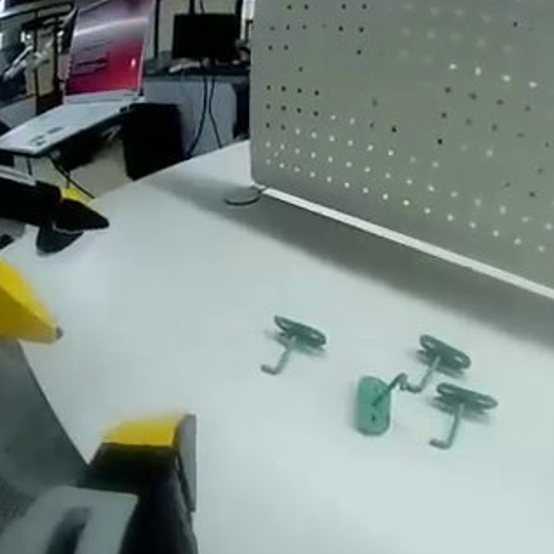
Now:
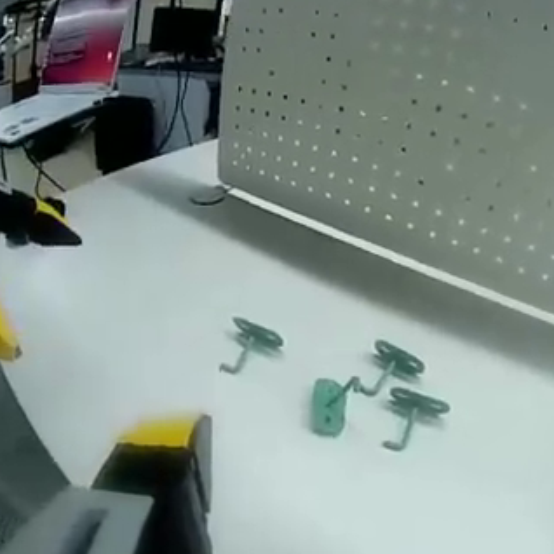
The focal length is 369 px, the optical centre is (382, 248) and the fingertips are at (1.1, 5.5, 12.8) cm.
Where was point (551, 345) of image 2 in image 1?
out of view
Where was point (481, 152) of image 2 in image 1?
[520, 137]
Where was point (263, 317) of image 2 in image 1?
[305, 316]
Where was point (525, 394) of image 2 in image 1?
out of view
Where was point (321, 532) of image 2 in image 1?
[366, 533]
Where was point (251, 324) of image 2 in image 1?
[293, 323]
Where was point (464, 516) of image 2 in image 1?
[511, 514]
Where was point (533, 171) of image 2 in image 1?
out of view
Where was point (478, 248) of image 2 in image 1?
[519, 238]
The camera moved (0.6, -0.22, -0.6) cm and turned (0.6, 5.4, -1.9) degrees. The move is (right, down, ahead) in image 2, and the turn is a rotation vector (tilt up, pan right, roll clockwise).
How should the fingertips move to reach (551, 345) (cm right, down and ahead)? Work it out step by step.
In image 1: out of view, so can't triangulate
Estimated depth ~ 33.9 cm
Right of the camera ~ 17.2 cm
Down from the camera ~ 10.0 cm
Offset = (right, down, depth) - fingertips = (17.2, 10.0, 33.9) - (1.1, 5.5, 12.8) = (16.1, 4.5, 21.1) cm
Between the fingers? no
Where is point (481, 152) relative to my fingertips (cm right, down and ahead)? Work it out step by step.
In image 1: (520, 137)
Lens distortion: too large to triangulate
Estimated depth ~ 33.3 cm
Right of the camera ~ 9.4 cm
Down from the camera ~ -9.1 cm
Offset = (right, down, depth) - fingertips = (9.4, -9.1, 33.3) - (1.1, 5.5, 12.8) = (8.3, -14.6, 20.5) cm
Between the fingers? no
